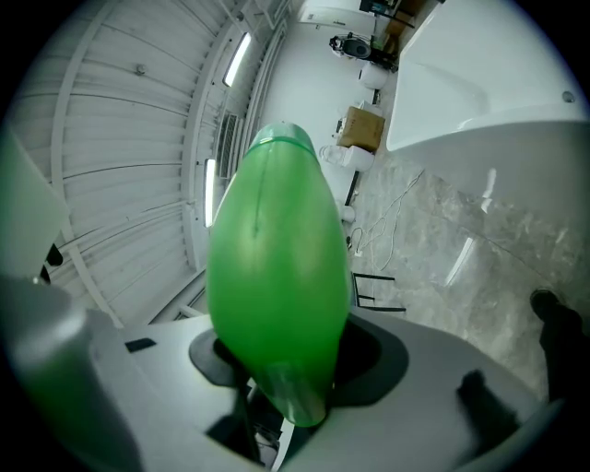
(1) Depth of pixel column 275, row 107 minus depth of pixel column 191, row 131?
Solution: Pixel column 275, row 107 is 1.10 m farther back.
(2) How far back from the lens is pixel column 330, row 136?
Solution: It's 2.67 m away.
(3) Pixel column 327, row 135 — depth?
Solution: About 2.67 m from the camera.
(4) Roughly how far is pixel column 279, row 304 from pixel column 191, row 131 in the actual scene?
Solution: It's about 2.60 m.
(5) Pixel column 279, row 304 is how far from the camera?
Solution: I'd say 0.06 m.
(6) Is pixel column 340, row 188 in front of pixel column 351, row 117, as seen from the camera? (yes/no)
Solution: No.
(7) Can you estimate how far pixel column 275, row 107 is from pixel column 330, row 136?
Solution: Roughly 1.50 m.
